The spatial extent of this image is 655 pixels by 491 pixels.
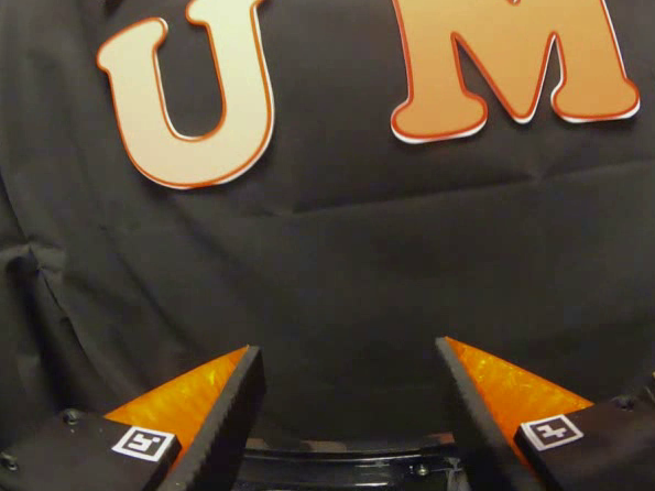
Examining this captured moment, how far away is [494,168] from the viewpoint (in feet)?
1.325

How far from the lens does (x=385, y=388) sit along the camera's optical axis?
0.561m

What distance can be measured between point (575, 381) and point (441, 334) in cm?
32.7

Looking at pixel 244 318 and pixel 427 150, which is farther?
pixel 244 318

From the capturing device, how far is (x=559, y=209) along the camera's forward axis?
1.330 ft

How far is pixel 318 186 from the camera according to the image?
0.454m

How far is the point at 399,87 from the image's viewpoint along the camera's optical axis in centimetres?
38.8

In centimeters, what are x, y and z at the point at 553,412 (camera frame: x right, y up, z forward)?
(6.8, -6.4, 8.2)

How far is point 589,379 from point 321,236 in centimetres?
60.1

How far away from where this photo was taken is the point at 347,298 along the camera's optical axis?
50.8 cm

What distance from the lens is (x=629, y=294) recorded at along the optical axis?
16.73 inches

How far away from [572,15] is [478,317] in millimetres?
531

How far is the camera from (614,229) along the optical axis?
397 millimetres

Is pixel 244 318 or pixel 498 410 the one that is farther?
pixel 244 318

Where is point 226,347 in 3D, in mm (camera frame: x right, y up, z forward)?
(-181, -215, 598)

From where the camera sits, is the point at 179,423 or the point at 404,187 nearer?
the point at 179,423

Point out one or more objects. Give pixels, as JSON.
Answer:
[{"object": "small square marker", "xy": [143, 444]}]

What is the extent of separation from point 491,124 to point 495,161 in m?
0.054
